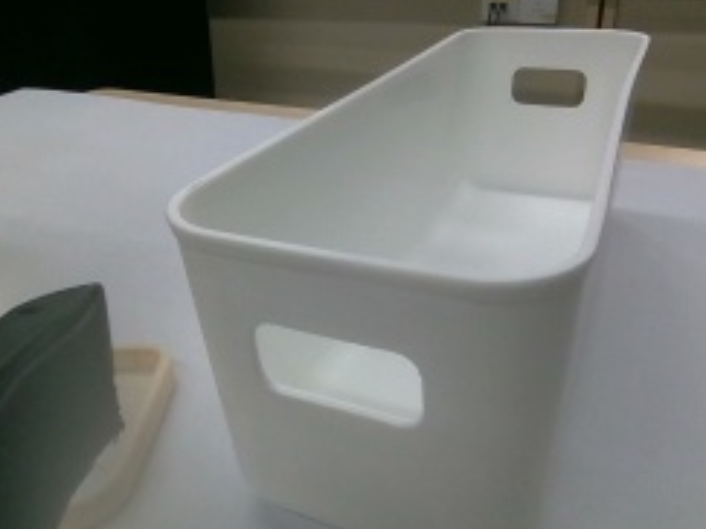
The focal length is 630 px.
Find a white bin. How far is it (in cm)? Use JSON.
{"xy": [353, 277], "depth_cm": 12.6}
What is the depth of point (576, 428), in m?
0.219
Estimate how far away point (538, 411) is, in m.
0.134
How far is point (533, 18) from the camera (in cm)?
142.0
